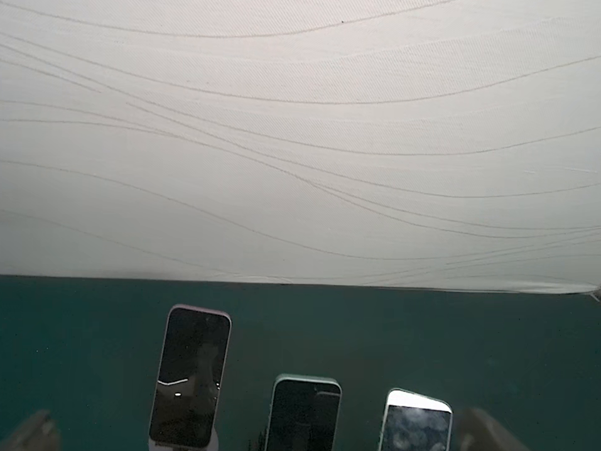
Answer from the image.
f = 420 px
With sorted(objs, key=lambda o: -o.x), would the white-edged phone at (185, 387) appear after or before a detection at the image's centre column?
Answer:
after
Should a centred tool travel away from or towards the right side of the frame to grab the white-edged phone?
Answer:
away from
